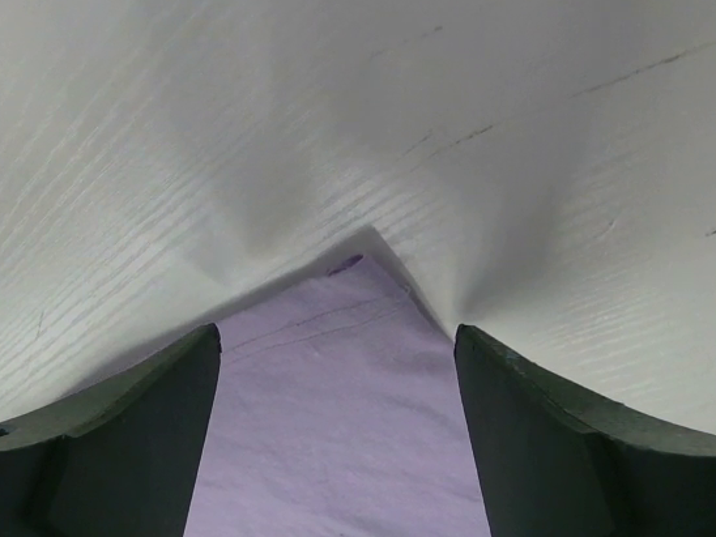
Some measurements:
(1) Is the table near (312, 111) less than 6 cm out from the lens?
Solution: no
(2) Is the lavender t-shirt near (339, 477) in excess of 46 cm from the lens?
Solution: no
(3) From this vantage point, how far off is the surface at (59, 135) in cm? A rough figure will do.
Solution: 14 cm
(4) nearer the camera? the surface at (82, 20) or the surface at (336, 332)
Solution: the surface at (82, 20)
(5) Of the surface at (488, 400) and the surface at (98, 405), which one is farther from the camera?
Solution: the surface at (488, 400)
(6) What is the distance between the camera and the surface at (506, 111) in cm? A rough figure will do.
Solution: 11 cm
(7) The table near (312, 111) from the lavender t-shirt near (339, 477), distance in cm? A rough figure will do.
Solution: 17 cm
(8) Q: distance between the surface at (506, 111) and the surface at (488, 400) in cm? A rough figure will do.
Solution: 6 cm
